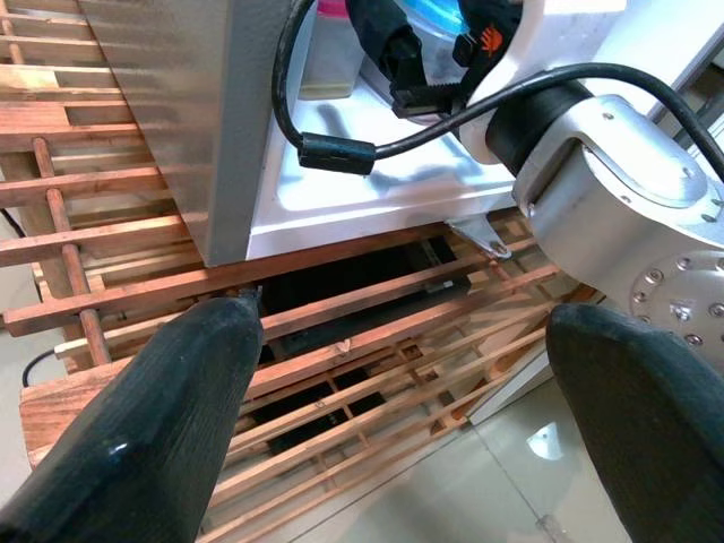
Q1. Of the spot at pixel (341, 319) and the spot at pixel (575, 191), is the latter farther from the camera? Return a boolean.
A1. False

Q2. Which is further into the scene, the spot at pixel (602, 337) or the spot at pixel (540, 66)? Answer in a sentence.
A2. My answer is the spot at pixel (540, 66).

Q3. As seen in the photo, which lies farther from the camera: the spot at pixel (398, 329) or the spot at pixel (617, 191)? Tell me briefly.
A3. Looks like the spot at pixel (398, 329).

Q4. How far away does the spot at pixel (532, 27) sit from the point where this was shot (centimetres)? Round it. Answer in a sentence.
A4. It's roughly 17 cm from the lens.

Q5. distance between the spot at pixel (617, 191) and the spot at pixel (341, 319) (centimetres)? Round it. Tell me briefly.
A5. Somewhere around 17 cm.

